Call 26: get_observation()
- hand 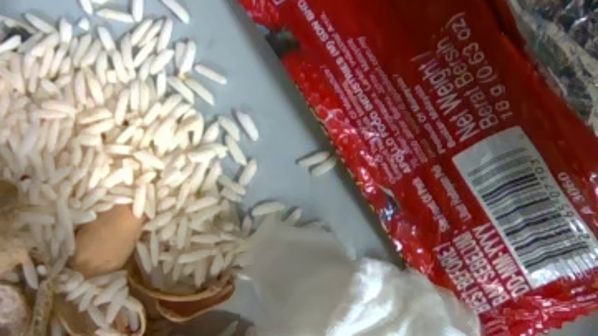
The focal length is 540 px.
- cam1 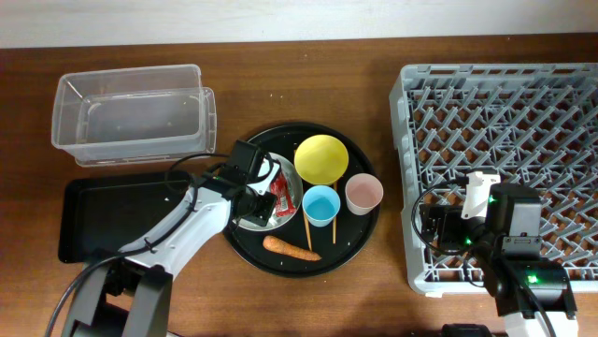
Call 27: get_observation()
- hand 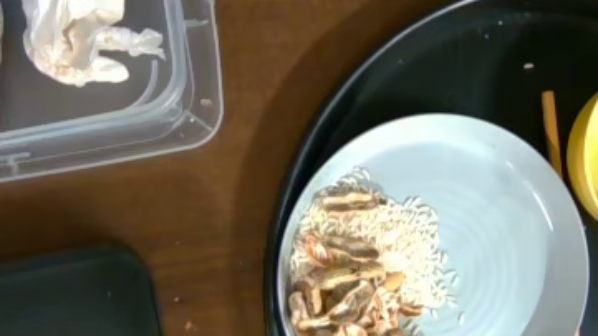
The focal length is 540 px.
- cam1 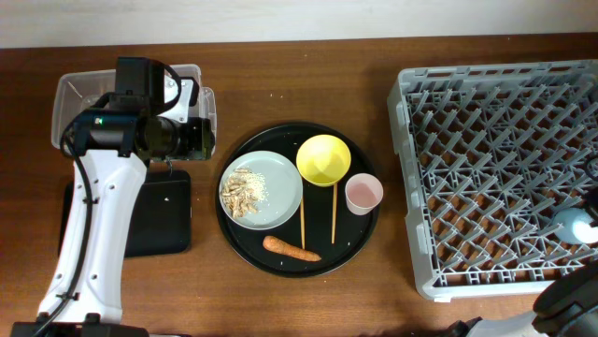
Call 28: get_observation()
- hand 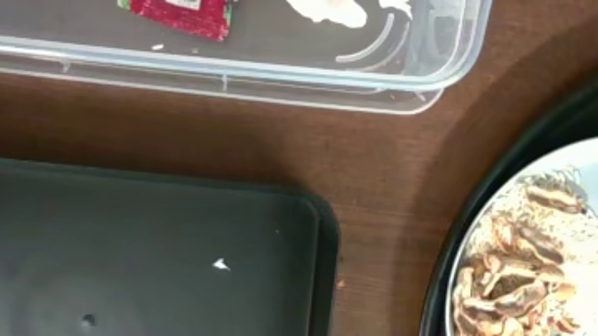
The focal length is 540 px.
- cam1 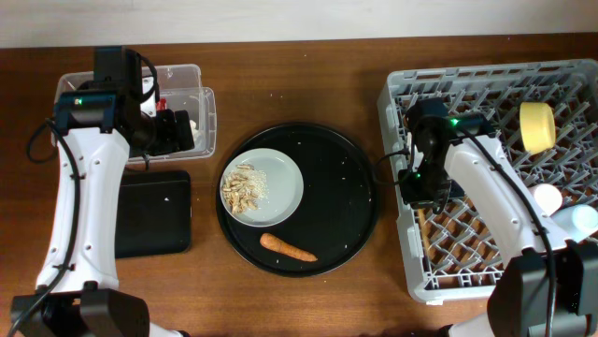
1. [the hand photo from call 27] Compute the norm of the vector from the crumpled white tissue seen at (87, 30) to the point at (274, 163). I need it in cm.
11.8 centimetres
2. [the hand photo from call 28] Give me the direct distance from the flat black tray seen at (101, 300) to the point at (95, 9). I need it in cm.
15.8 centimetres
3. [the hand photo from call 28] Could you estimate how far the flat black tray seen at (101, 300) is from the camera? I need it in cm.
30.4 centimetres
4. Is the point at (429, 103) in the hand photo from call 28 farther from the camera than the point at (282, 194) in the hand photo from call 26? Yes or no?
yes
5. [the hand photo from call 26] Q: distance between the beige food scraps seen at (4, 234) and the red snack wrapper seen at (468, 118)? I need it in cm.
8.9 centimetres
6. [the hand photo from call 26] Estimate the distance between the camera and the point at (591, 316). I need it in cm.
11.1 centimetres
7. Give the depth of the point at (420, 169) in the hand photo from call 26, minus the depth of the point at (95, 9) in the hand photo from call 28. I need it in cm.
-18.8 centimetres
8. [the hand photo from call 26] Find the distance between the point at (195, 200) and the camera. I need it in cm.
11.1 centimetres
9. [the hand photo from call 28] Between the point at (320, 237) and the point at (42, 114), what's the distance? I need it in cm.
16.5 centimetres
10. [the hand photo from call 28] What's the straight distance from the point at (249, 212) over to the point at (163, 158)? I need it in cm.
5.6 centimetres
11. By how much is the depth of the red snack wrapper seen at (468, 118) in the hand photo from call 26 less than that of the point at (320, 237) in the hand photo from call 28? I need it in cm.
19.6 centimetres
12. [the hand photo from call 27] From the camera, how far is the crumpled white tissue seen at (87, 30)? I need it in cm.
27.9 centimetres
